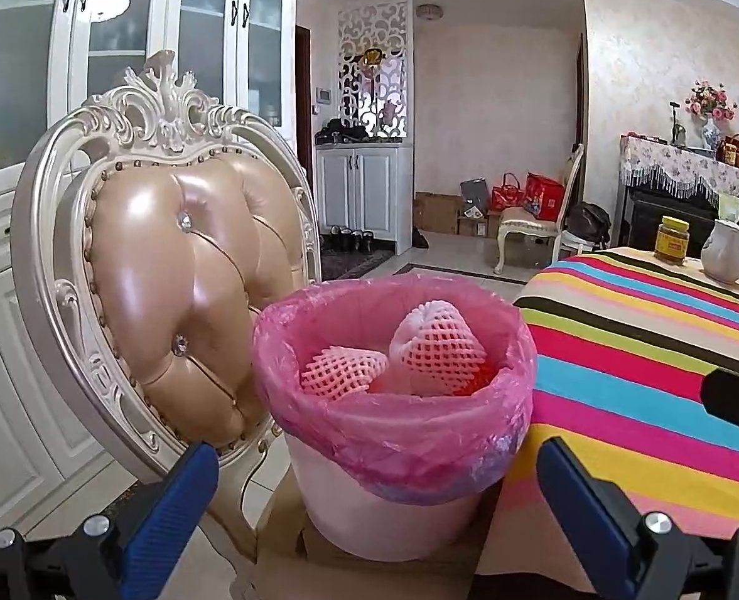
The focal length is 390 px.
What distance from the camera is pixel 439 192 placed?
4.273 m

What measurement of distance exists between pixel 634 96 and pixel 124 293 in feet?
10.305

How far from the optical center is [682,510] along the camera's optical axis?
17.0 centimetres

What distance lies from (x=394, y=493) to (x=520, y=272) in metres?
3.041

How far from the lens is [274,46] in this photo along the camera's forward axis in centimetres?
155.5

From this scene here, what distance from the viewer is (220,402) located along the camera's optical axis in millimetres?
410

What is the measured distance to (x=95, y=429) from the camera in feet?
0.854

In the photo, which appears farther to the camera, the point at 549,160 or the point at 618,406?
the point at 549,160

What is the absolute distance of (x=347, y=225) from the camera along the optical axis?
138.79 inches

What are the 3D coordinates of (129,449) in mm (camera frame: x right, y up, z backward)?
(-217, -128, -280)

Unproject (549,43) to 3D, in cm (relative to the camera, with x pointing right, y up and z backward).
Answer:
(179.0, 267.2, -300.1)

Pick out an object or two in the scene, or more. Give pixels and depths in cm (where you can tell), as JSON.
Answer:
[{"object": "ornate chair", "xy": [172, 274], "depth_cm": 35.4}, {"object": "trash bin", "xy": [389, 506]}, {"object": "pink bag", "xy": [399, 431], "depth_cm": 22.7}]

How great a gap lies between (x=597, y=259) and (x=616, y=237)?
2061 mm

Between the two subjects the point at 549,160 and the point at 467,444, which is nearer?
the point at 467,444

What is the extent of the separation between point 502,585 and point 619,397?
0.202 meters

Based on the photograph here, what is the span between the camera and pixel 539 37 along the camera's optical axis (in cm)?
302.8

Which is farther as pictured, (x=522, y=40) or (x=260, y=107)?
(x=522, y=40)

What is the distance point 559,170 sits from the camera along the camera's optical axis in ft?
11.391
